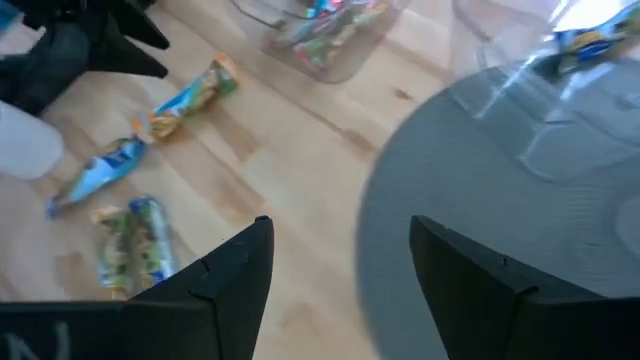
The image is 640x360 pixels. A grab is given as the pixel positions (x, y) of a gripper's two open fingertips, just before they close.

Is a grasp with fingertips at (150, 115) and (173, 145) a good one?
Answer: Yes

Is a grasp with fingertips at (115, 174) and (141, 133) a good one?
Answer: No

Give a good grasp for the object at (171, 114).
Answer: [[131, 122], [152, 163]]

